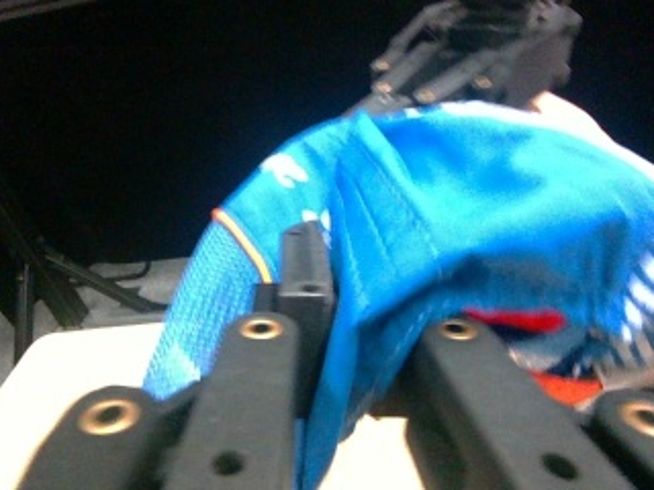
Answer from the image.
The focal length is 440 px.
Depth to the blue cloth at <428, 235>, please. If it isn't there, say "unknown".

approx. 0.082 meters

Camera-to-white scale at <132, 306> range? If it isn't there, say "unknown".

unknown

